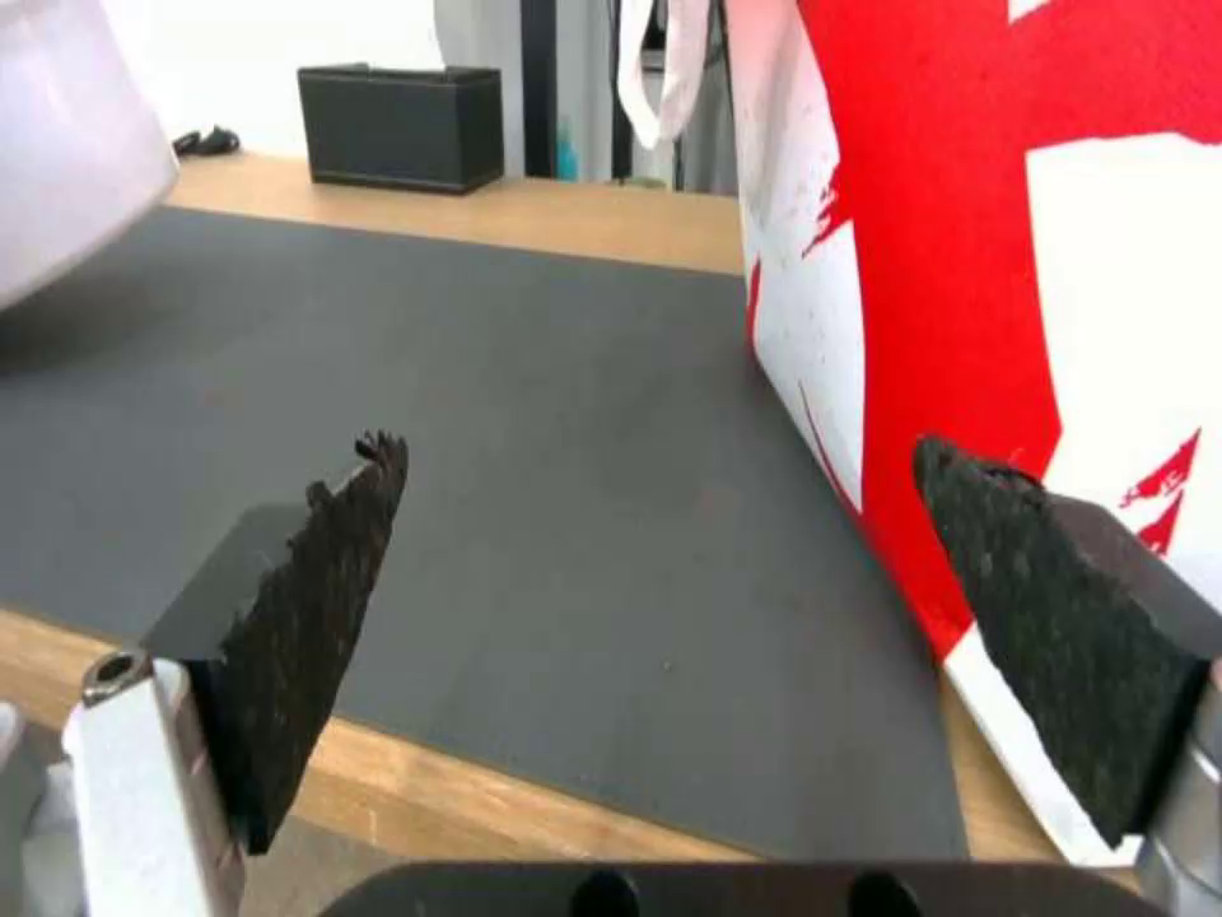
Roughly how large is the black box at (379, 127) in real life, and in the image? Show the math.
True span ≈ 22.8 cm
Endpoints: (305, 126), (501, 131)
Span in pixels = √((501 − 305)² + (131 − 126)²) = 196 px
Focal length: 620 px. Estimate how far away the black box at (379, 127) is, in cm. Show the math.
Depth = focal length × true span / span in pixels = 620 × 22.8 / 196 = 72.1 cm
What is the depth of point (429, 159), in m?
0.71
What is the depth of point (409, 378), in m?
0.38
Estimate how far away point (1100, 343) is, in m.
0.13
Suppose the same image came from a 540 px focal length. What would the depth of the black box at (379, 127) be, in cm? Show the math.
Depth = focal length × true span / span in pixels = 540 × 22.8 / 196 = 62.8 cm
